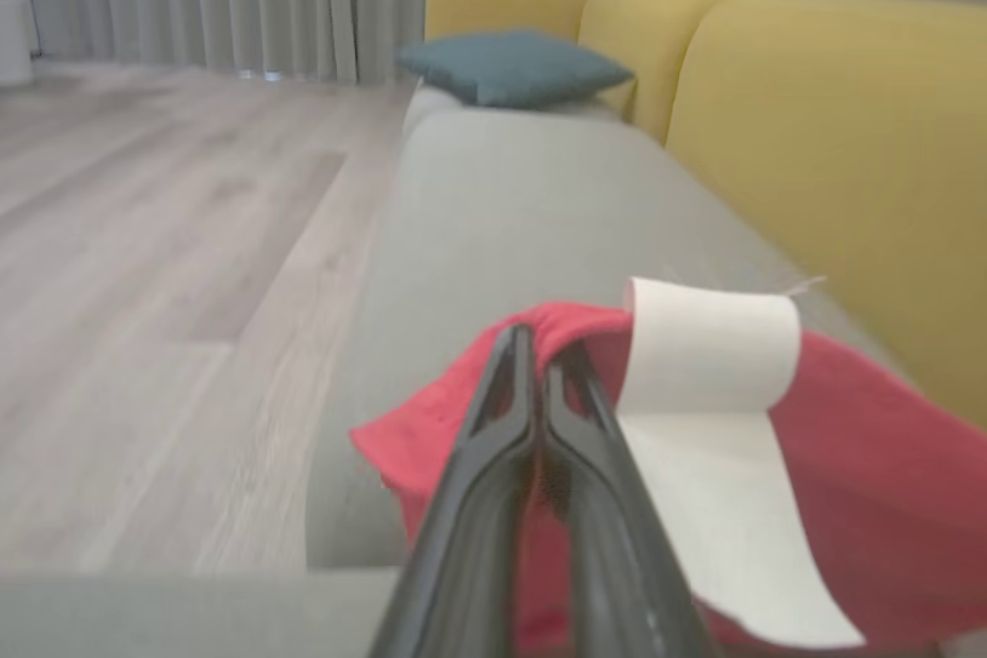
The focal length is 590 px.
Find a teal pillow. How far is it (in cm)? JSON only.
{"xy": [506, 69], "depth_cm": 142.7}
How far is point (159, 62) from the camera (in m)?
3.177
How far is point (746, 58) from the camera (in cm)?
106.0
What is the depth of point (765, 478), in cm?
10.1
